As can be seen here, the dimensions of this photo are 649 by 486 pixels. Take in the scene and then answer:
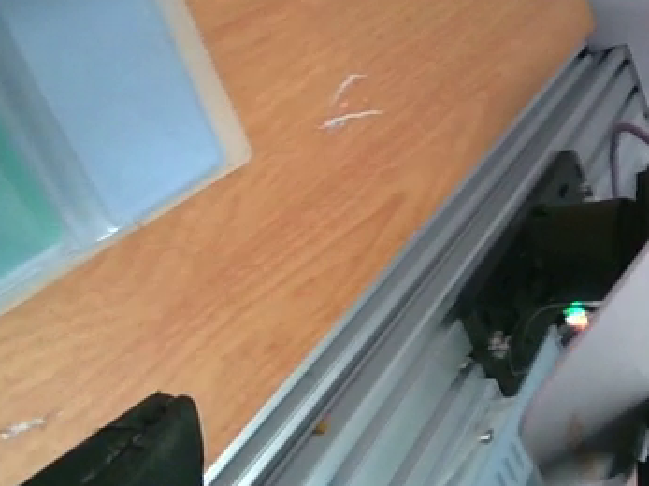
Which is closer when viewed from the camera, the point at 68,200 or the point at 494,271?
the point at 68,200

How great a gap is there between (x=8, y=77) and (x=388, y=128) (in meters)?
0.194

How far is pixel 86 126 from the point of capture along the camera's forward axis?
0.239m

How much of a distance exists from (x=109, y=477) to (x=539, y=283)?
38.9cm

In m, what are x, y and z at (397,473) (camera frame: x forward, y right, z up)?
(0.350, 0.035, -0.107)

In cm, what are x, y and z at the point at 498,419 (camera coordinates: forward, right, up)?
(40.8, 9.7, -9.8)

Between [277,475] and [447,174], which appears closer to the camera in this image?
[277,475]

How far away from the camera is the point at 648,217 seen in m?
0.392

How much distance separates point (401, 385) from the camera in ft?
1.183

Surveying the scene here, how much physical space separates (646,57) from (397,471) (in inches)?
19.74

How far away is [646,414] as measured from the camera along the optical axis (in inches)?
3.59

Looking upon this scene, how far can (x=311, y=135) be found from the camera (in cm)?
32.7

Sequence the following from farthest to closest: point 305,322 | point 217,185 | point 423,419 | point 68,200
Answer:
1. point 423,419
2. point 305,322
3. point 217,185
4. point 68,200

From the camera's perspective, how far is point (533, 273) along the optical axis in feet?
1.434

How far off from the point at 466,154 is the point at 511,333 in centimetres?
10.7

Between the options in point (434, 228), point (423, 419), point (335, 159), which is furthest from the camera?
point (434, 228)

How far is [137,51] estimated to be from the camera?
0.256 meters

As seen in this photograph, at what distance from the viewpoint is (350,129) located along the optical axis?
1.142 ft

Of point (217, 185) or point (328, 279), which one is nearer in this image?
point (217, 185)

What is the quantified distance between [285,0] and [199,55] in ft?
0.217

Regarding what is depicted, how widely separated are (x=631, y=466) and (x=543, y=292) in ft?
1.166

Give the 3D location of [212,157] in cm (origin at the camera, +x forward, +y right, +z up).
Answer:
(27.5, -4.1, 3.2)

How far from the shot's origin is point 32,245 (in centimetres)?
22.6
